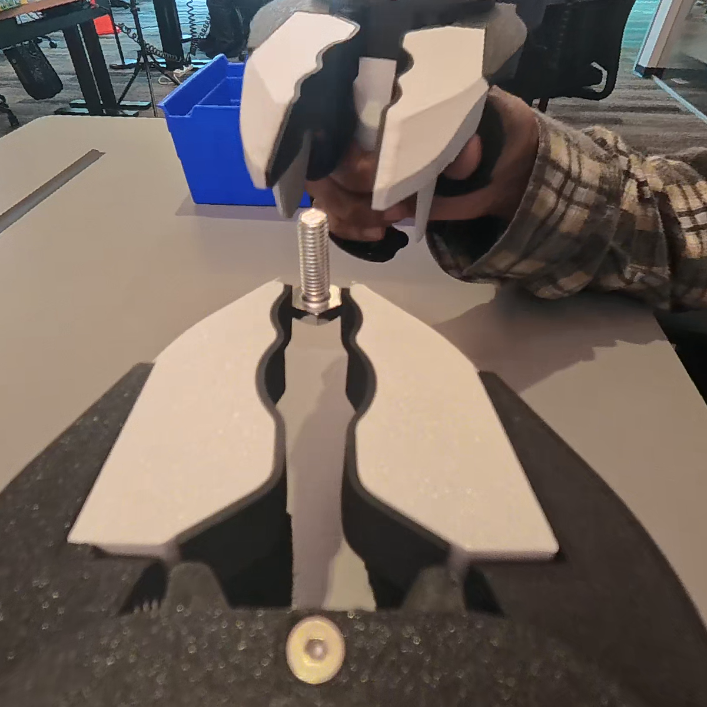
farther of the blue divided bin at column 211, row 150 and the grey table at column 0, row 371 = blue divided bin
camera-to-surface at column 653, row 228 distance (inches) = 13
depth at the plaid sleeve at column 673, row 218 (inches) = 13
